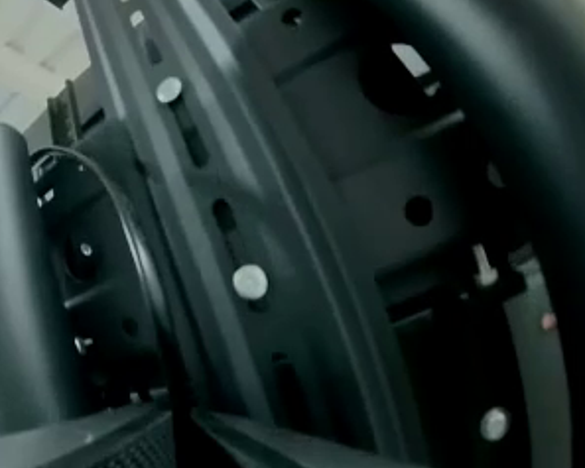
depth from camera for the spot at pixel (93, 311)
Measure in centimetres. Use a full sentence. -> The picture puts the spot at pixel (93, 311) at a depth of 11.0 cm.
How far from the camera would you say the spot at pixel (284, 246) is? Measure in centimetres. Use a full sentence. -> The spot at pixel (284, 246) appears at a camera distance of 10.6 cm.
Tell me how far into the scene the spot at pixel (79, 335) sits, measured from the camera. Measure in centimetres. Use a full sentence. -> The range from the camera to the spot at pixel (79, 335) is 10.9 cm.
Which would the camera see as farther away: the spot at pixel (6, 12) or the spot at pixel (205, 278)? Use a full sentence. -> Between the spot at pixel (6, 12) and the spot at pixel (205, 278), the object deeper in the scene is the spot at pixel (6, 12).
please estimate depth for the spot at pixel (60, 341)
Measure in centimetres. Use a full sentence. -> The estimated depth of the spot at pixel (60, 341) from the camera is 10.3 cm.
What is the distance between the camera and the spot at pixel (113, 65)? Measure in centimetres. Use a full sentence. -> From where the picture was taken, the spot at pixel (113, 65) is about 12.2 cm away.
